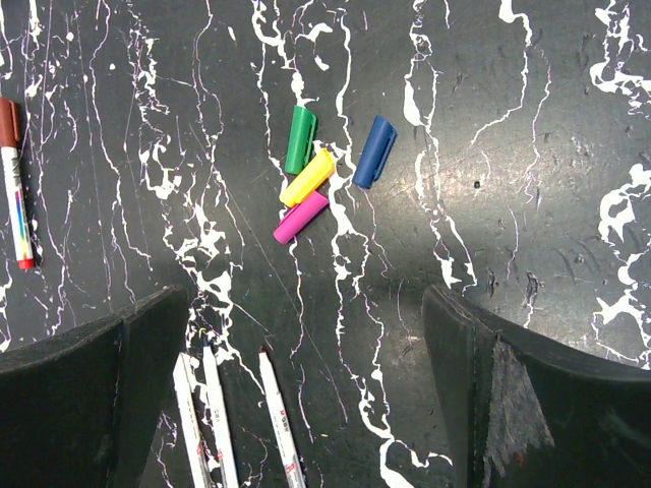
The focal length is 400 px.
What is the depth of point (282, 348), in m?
0.272
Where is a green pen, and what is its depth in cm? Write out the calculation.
Position in the image: (303, 121)
Edges: (296, 174), (306, 109)
Size in pixels = sqrt((306 - 296)^2 + (174 - 109)^2) = 66 px
Real size: about 4.0 cm
Depth = focal length * real size / size in pixels = 400 * 4.0 / 66 = 24.2 cm
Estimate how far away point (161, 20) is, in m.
0.284
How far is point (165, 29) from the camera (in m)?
0.283
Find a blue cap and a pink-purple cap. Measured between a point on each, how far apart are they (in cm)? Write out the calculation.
Blue cap: at (382, 134), depth: about 23.3 cm
Pink-purple cap: at (303, 212), depth: about 25.1 cm
Difference in the image plane: about 6.5 cm
Depth difference = 25.1 - 23.3 = 1.8 cm
Straight-line distance = sqrt(difference in the image plane^2 + depth difference^2) = sqrt(6.5^2 + 1.8^2) = 6.7 cm
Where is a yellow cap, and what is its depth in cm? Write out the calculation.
Position in the image: (319, 170)
Edges: (287, 205), (331, 156)
Size in pixels = sqrt((331 - 287)^2 + (205 - 156)^2) = 66 px
Real size: about 4.1 cm
Depth = focal length * real size / size in pixels = 400 * 4.1 / 66 = 24.8 cm
